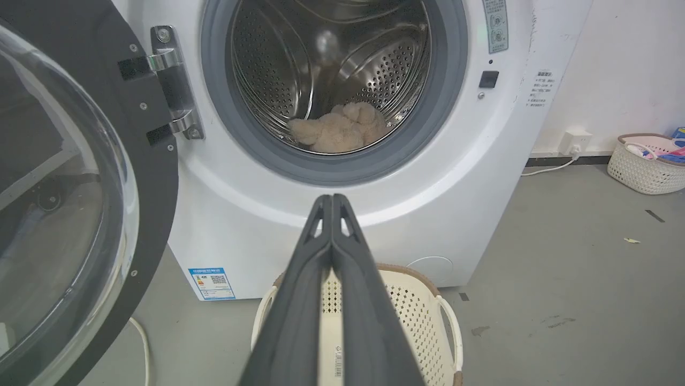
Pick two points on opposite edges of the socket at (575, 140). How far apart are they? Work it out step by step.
Real span ~ 11.9 cm
Endpoints: (569, 155), (581, 127)
Span in the image = sqrt((581 - 569)**2 + (155 - 127)**2) = 30 px
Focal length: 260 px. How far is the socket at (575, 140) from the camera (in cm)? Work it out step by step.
Distance from the camera = focal length * real span / span in the image = 260 * 11.9 / 30 = 103.1 cm
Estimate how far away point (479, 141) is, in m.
0.395
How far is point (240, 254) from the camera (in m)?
0.490
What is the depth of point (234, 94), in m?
0.358
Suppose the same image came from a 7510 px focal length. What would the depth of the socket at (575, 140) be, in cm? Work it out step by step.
Distance from the camera = focal length * real span / span in the image = 7510 * 11.9 / 30 = 2979.0 cm
